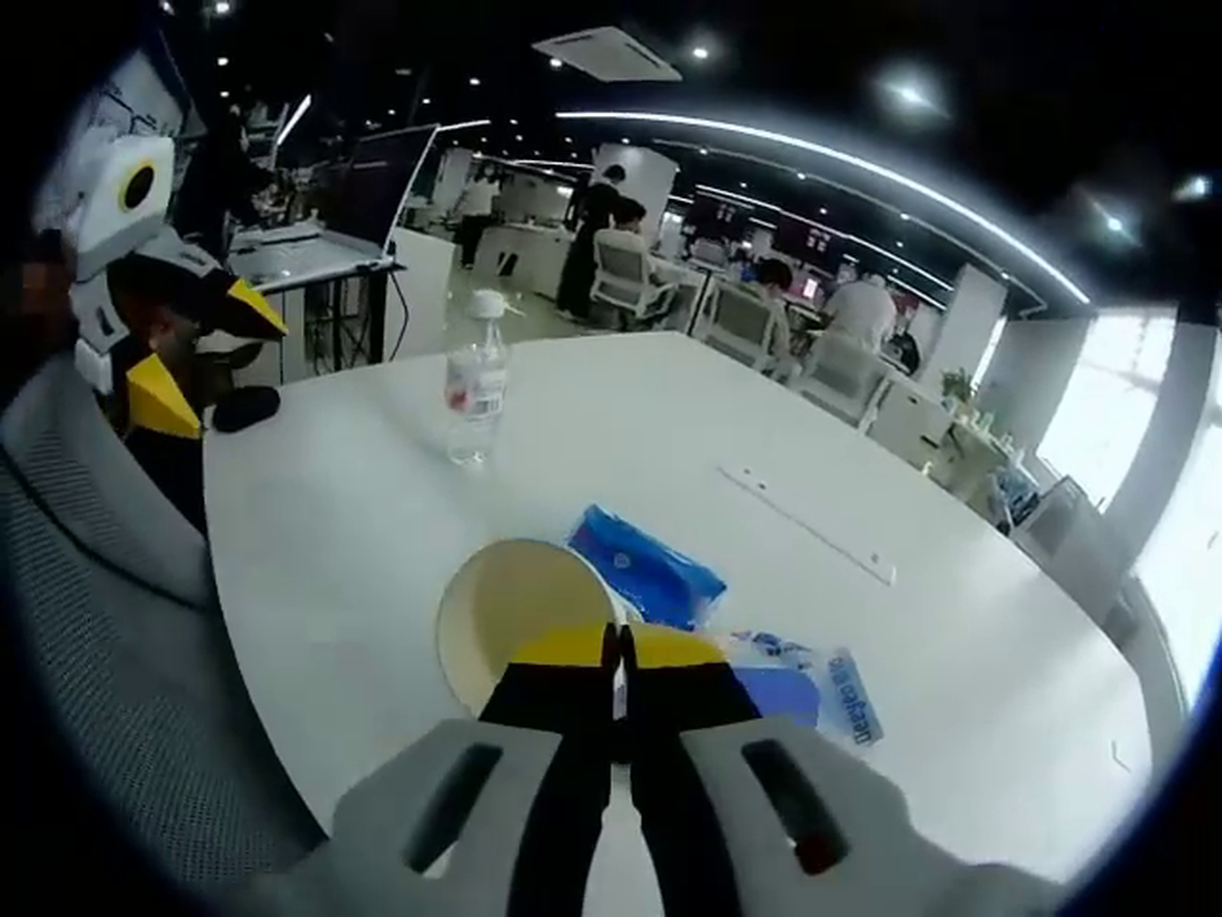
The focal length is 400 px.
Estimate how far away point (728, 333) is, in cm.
241.5
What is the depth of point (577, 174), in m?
4.909
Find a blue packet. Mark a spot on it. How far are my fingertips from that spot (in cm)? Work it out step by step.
Where the fingertips would meet: pixel (651, 614), depth ≈ 12.8 cm
Blue packet: pixel (669, 587), depth ≈ 31.2 cm
Forward = object depth - fingertip depth = 31.2 - 12.8 = 18.4 cm
Right of the fingertips ≈ 3.0 cm
Down from the fingertips ≈ 5.6 cm
Distance = √(forward² + right² + down²) = √(18.4² + 3.0² + 5.6²) = 19.5 cm
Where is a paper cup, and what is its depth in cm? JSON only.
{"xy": [524, 587], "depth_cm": 14.1}
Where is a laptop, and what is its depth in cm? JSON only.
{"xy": [302, 253], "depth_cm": 50.7}
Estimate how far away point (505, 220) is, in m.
5.076
